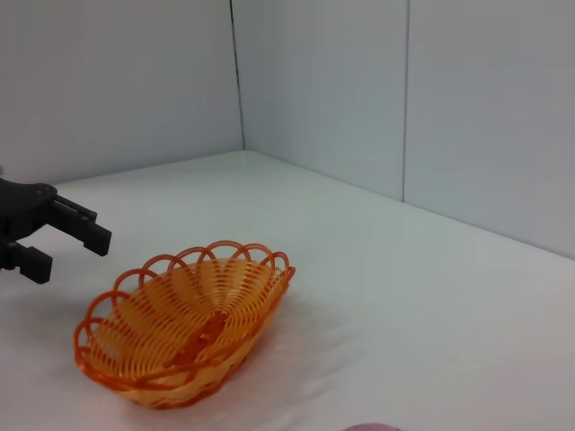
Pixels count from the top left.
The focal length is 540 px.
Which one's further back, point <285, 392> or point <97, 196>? point <97, 196>
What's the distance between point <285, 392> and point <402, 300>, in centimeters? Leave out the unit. 14.2
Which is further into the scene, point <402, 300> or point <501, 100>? point <501, 100>
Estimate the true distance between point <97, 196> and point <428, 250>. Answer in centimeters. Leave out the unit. 46.2
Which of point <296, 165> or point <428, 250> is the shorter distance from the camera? point <428, 250>
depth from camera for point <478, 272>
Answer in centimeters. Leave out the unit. 47.5
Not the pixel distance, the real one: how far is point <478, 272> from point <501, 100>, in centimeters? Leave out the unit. 16.3
